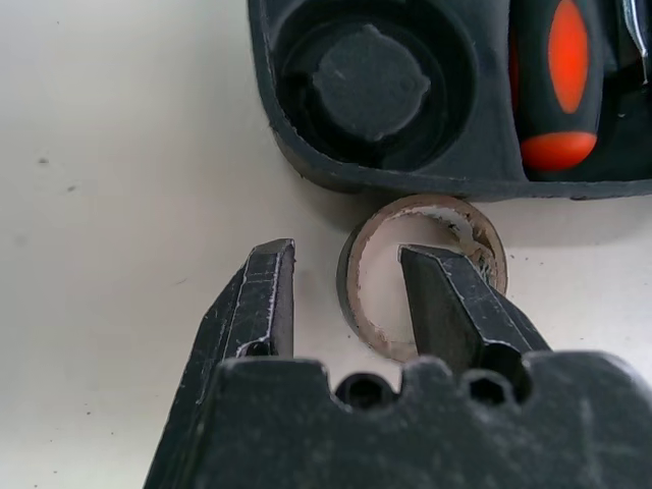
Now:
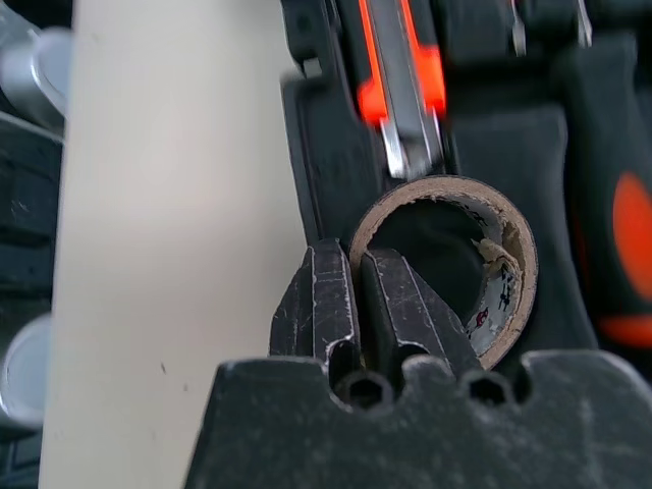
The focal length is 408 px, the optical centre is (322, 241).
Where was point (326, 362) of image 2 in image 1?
on the gripper
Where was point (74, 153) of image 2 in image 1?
out of view
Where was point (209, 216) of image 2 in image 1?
out of view
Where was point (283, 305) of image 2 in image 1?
on the gripper
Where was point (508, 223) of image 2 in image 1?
moved
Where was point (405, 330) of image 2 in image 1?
on the gripper
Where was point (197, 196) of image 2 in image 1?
out of view
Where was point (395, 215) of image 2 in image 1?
on the gripper
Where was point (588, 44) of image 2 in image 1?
out of view
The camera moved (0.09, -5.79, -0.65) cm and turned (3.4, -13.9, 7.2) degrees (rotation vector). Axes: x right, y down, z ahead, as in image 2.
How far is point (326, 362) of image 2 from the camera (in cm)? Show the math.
In image 1: it moves with the camera, so can't triangulate
Estimated depth ≈ 5.9 cm
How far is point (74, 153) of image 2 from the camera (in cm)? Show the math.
In image 1: out of view, so can't triangulate
Estimated depth ≈ 16.7 cm
